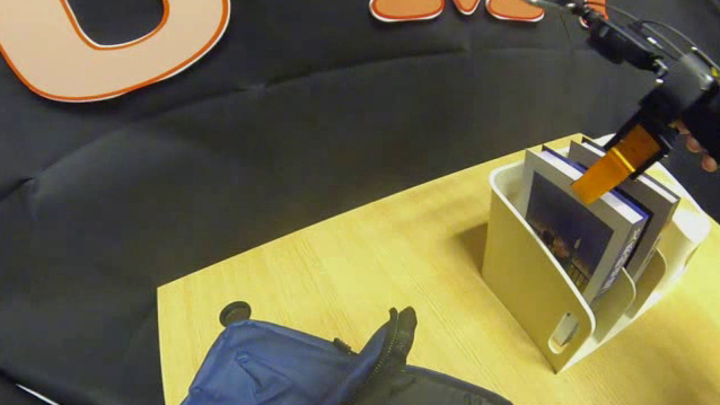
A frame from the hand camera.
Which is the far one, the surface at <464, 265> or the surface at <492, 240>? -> the surface at <464, 265>
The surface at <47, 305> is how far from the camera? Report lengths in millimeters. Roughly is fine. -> 408 mm
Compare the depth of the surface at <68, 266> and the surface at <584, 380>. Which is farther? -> the surface at <68, 266>
